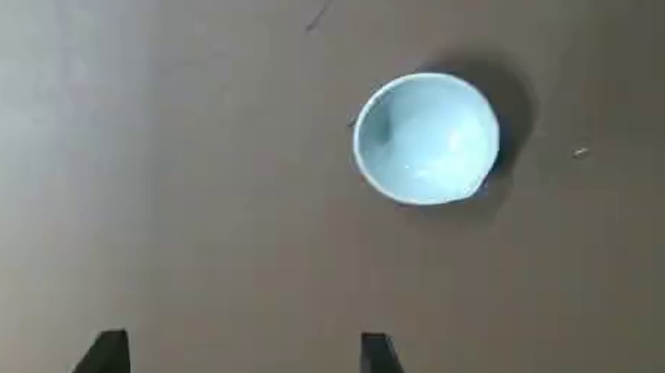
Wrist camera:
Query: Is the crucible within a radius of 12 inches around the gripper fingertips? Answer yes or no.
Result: yes
